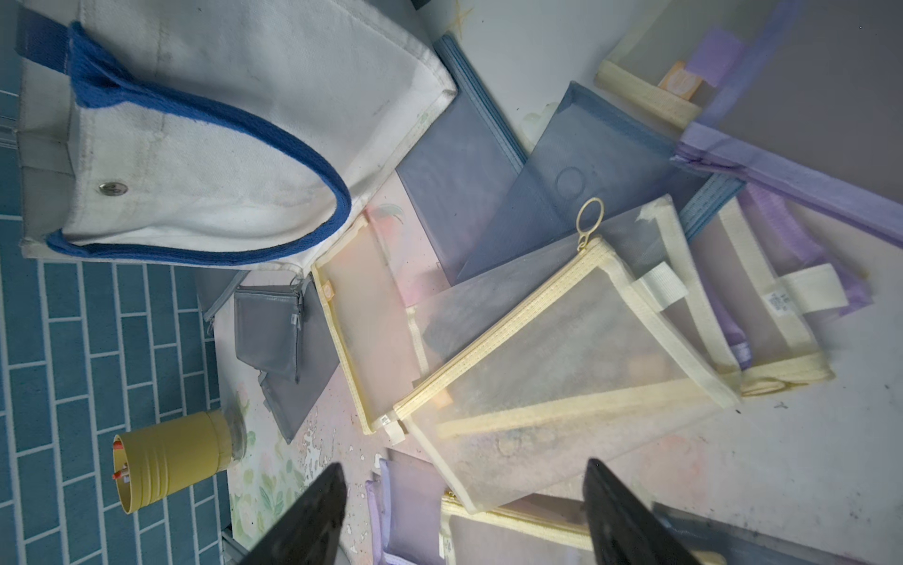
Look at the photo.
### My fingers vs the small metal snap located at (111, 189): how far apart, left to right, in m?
0.210 m to the left or so.

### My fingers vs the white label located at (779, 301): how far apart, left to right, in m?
0.187 m to the right or so.

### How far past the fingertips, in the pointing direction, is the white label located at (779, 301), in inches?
Around 4.0 in to go.

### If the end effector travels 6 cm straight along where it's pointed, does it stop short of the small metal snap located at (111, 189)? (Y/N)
Y

